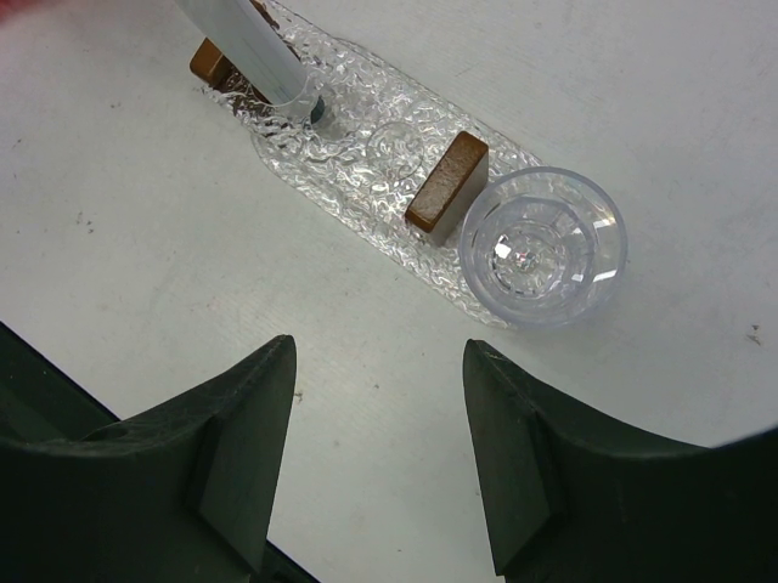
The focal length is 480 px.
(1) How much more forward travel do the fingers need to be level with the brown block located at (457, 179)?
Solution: approx. 5.3 inches
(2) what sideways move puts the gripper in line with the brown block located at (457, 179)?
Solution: 1.7 inches right
